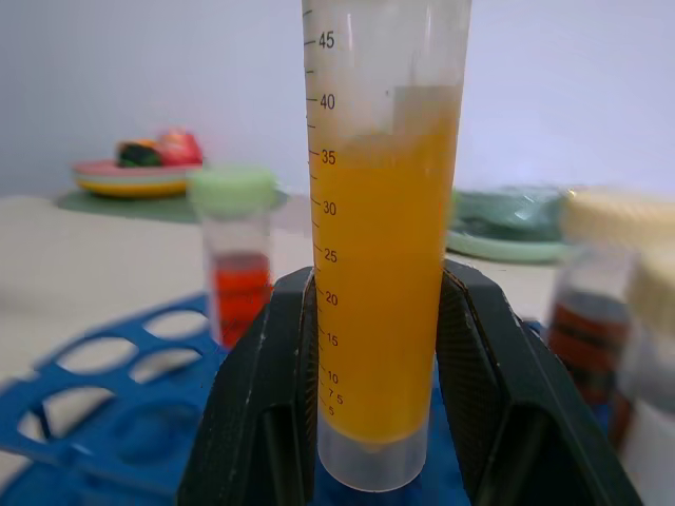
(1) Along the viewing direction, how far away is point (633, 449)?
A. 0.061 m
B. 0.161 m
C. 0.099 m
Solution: C
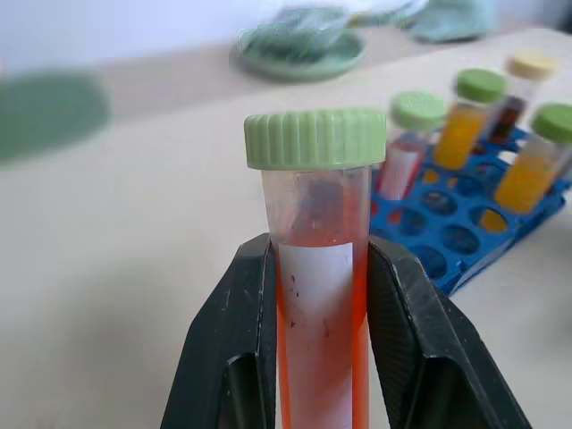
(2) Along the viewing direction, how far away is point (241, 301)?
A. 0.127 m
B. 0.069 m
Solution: B
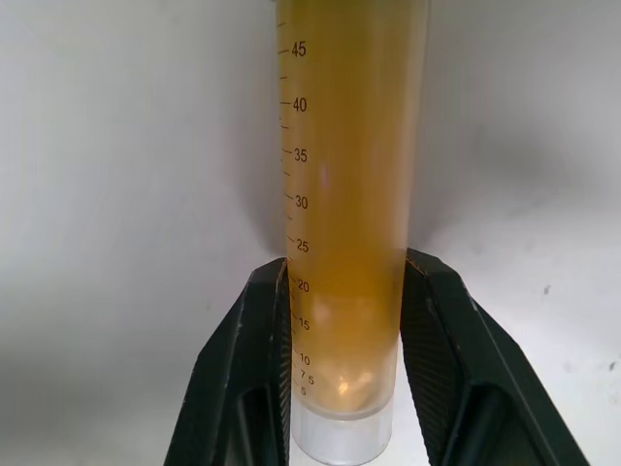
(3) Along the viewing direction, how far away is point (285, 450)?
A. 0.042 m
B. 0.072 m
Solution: B
